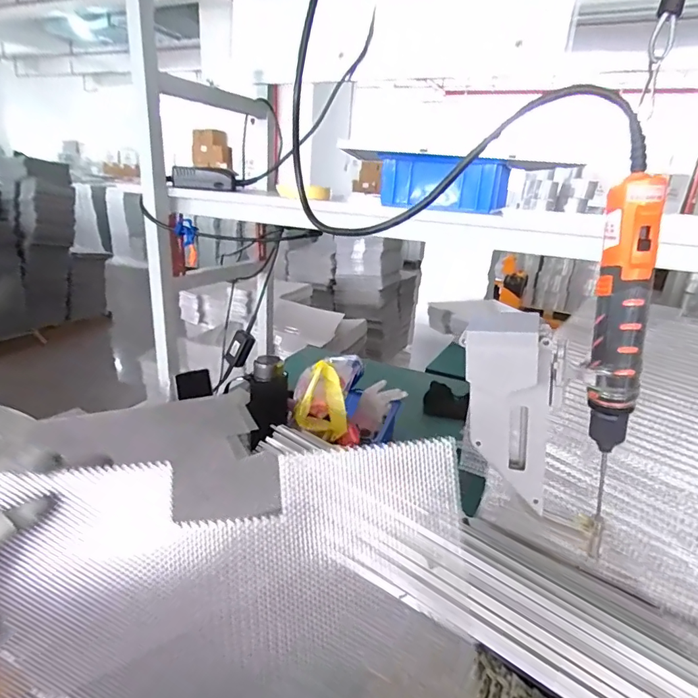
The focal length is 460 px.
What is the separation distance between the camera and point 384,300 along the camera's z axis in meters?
2.832

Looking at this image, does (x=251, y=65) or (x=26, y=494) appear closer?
(x=26, y=494)

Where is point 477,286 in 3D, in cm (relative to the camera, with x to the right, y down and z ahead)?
(62.0, -30.1, 222.5)

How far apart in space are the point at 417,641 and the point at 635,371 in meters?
0.431

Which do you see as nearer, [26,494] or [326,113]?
[26,494]

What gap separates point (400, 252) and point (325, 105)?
2040 mm

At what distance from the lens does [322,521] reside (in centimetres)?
68.0

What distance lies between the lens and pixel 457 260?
7.083 ft

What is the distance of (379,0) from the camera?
2.248ft

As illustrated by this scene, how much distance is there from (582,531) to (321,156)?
27.35 inches

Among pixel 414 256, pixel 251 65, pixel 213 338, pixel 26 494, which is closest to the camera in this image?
pixel 26 494

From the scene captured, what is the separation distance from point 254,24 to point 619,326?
84.9 cm

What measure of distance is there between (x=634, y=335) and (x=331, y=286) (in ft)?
8.535

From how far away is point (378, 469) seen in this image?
0.669 m

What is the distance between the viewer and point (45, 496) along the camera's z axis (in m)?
0.314

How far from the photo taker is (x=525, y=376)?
0.362 metres

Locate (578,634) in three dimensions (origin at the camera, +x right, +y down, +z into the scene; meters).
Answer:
(0.279, 0.347, 0.558)

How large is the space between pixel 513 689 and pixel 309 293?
7.079 feet

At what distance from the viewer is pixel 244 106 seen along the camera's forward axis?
95.9 centimetres

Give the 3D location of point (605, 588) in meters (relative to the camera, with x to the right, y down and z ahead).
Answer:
(0.316, 0.295, 0.567)

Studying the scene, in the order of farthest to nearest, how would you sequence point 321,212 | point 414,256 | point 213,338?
point 414,256
point 213,338
point 321,212

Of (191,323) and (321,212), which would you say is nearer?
(321,212)

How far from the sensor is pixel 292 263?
2800mm
